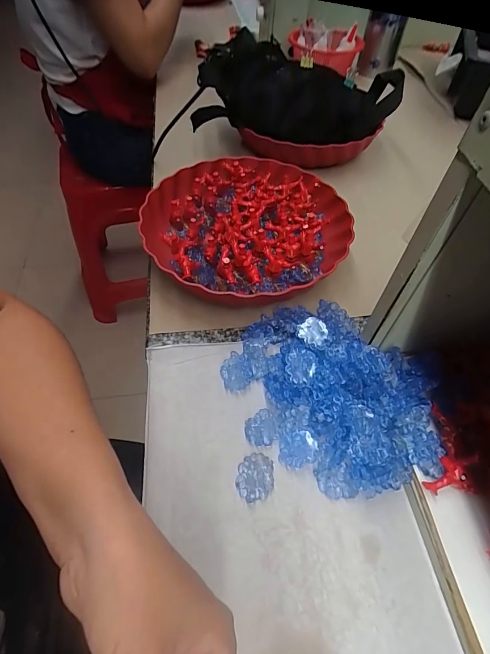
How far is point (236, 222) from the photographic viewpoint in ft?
1.302

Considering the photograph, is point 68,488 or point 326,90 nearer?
point 68,488

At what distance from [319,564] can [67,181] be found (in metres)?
1.141

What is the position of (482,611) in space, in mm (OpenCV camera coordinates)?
(163, 195, 244)

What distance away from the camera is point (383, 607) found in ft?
0.831

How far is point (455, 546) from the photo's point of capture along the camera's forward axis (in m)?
0.263

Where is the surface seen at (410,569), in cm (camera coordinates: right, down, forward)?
(12.5, 18.3, 26.7)

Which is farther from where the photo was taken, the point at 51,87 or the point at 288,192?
the point at 51,87

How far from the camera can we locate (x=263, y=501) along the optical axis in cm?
29.0

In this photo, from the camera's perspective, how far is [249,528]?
0.910 ft

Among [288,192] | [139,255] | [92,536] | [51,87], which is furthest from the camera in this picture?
[139,255]

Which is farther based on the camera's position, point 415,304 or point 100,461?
point 415,304

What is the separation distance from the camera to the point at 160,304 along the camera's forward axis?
0.402 meters

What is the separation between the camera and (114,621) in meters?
0.143

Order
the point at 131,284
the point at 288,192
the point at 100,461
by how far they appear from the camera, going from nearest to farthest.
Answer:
the point at 100,461 → the point at 288,192 → the point at 131,284

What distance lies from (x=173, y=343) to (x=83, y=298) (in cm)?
112.4

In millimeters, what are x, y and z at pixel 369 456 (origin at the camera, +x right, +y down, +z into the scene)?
(102, 105, 289)

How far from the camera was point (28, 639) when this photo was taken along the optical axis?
0.245 metres

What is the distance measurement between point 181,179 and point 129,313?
89.7 cm

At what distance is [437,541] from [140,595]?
0.746ft

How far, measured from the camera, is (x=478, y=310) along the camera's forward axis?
0.969 ft

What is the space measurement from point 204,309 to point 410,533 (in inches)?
11.02

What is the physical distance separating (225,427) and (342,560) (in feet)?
0.447
